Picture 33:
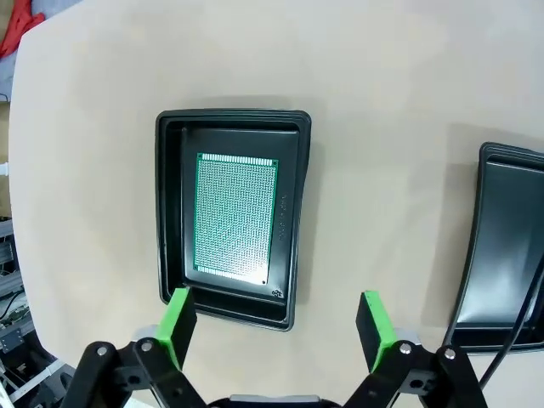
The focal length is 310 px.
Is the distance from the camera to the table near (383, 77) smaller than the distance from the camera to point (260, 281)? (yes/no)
yes
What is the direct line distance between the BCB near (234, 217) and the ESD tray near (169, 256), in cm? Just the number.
7.7
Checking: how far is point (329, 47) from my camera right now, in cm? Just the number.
23.7
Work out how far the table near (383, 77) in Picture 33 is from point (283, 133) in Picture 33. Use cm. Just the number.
10.1
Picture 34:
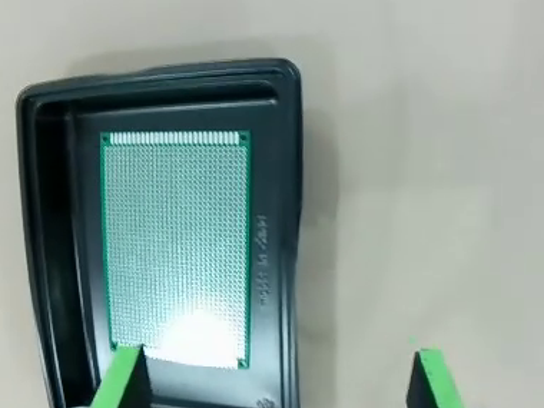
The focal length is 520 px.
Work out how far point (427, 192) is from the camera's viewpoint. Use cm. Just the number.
22.3
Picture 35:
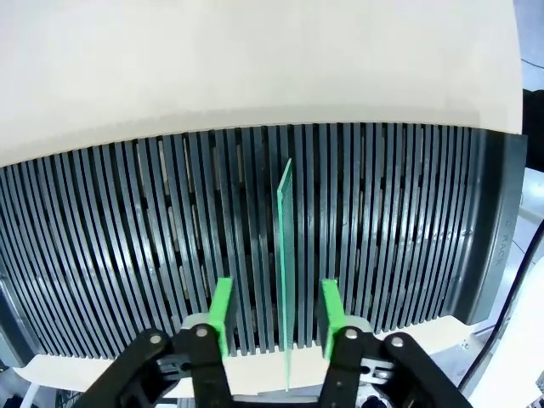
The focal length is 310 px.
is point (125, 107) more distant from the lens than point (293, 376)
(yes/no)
no
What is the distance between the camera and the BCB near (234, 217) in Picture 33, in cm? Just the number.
28.4
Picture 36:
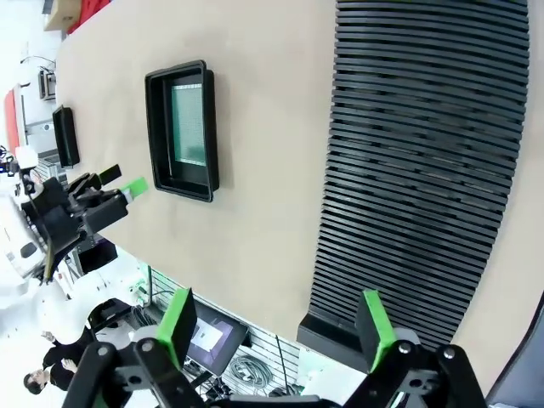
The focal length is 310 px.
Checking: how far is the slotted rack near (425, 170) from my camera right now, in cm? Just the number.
24.4
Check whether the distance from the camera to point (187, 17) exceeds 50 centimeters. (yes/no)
no
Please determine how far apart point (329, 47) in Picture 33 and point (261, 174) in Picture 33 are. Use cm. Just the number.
12.9
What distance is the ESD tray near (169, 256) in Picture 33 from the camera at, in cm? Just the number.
28.7
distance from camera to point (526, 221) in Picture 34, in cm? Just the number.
21.4
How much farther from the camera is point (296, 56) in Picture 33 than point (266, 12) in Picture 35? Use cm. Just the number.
7.3
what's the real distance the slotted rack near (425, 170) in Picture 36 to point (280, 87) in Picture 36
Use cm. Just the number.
18.3
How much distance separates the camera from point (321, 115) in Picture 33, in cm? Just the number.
25.0
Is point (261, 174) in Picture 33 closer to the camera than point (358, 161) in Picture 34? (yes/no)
no
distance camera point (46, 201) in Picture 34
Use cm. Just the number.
24.0
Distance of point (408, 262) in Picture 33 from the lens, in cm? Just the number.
25.3
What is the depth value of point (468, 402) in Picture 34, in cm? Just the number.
23.1
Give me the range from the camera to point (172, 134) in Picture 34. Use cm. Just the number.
24.3
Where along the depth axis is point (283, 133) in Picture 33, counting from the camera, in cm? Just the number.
25.7
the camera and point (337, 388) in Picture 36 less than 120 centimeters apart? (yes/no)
yes
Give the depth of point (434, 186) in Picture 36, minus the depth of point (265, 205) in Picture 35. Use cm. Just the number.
4.8
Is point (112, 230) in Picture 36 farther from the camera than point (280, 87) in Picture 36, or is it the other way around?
point (112, 230) in Picture 36
